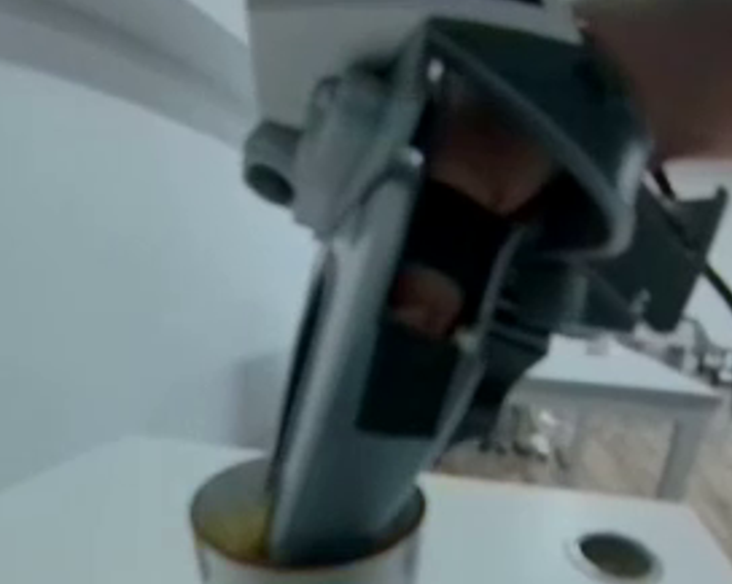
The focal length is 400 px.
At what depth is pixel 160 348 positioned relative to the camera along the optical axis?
0.738m

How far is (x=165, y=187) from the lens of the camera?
797 millimetres

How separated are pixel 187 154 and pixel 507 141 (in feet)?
2.940

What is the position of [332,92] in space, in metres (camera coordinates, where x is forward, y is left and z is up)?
(0.122, 0.008, 0.059)

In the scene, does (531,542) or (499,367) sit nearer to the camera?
(499,367)

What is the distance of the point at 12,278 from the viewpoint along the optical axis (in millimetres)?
458

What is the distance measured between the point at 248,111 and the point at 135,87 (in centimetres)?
43.5

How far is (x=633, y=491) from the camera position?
6.362 feet

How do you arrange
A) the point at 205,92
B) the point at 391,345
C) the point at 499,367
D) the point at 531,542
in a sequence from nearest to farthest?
the point at 391,345 → the point at 499,367 → the point at 531,542 → the point at 205,92

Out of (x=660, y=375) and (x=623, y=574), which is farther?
(x=660, y=375)

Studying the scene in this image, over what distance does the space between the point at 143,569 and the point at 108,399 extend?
50.8 cm

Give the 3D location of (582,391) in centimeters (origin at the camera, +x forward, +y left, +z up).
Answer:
(81.9, -46.4, -18.3)

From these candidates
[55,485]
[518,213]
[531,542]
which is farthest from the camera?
[55,485]

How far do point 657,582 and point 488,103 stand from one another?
9.60 inches

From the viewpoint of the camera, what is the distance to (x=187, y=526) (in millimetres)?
242

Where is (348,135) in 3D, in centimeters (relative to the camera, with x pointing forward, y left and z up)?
(11.8, 0.4, 4.4)

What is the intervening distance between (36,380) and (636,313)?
667 mm

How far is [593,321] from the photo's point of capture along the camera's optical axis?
0.451ft

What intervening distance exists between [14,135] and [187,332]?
19.48 inches

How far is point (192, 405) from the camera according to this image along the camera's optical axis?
81.5cm

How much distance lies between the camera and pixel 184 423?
2.559ft

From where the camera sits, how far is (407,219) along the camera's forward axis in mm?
113
